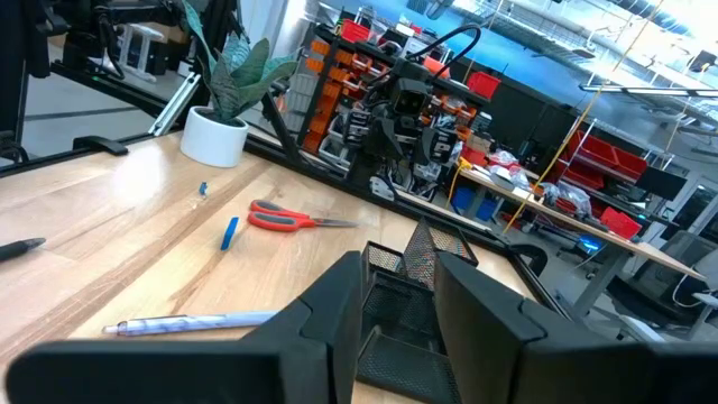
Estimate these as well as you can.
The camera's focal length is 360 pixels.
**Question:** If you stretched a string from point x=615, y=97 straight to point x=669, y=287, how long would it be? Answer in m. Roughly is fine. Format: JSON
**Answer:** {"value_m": 3.0}

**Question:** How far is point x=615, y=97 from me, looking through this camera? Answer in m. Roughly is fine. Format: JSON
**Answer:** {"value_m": 4.5}

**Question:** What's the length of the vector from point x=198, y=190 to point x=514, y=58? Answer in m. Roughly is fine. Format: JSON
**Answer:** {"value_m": 4.9}

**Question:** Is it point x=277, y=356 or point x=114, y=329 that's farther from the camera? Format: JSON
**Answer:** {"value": "point x=114, y=329"}

